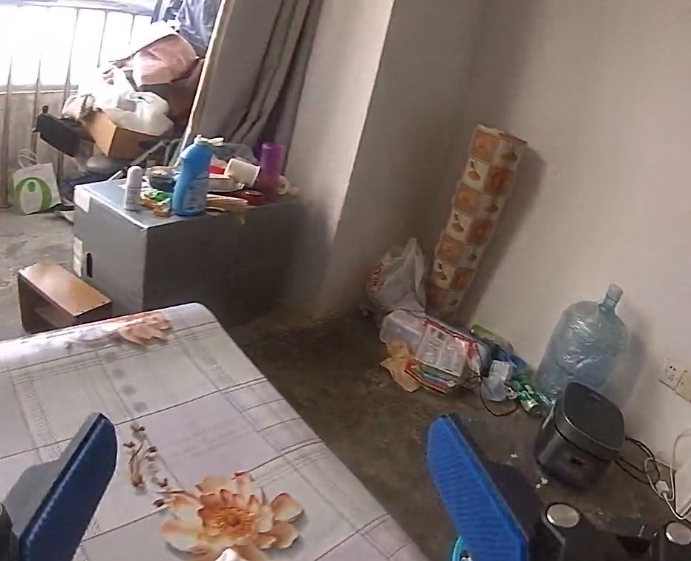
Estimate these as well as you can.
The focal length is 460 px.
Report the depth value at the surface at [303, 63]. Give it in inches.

Along the camera's viewing axis, the surface at [303, 63] is 54.7 in out.

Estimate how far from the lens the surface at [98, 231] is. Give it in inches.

From where the picture was taken, the surface at [98, 231] is about 40.6 in away.

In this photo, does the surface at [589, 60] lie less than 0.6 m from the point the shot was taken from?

Nope

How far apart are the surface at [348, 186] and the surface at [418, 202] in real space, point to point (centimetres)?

Going straight from the surface at [348, 186] to the surface at [418, 202] covers 43.7 cm.

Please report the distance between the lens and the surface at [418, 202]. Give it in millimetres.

In this image, the depth of the surface at [418, 202] is roughly 1717 mm.

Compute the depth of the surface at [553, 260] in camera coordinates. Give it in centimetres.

The camera sees the surface at [553, 260] at a depth of 158.2 cm.

